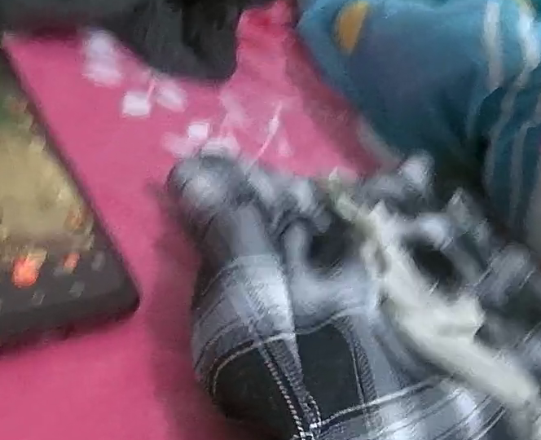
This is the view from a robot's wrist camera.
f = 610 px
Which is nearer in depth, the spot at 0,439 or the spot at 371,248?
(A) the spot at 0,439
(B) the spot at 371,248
A
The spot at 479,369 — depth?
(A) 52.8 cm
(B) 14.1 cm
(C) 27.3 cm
C
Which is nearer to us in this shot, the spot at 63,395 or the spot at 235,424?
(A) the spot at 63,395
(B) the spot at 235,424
A
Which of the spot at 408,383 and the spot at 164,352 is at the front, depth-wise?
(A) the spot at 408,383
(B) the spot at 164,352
B
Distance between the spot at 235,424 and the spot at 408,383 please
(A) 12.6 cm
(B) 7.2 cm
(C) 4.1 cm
B
